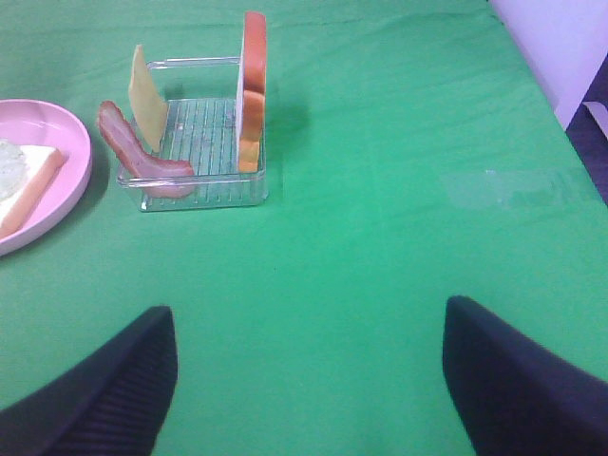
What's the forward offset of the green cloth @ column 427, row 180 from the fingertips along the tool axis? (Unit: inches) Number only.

14.2

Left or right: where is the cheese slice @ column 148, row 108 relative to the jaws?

left

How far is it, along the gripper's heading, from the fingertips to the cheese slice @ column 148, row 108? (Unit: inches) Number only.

16.2

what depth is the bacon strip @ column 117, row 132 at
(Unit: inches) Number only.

17.1

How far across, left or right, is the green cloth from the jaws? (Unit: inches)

5.3 right

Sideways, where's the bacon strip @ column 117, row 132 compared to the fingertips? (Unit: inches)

6.4 left

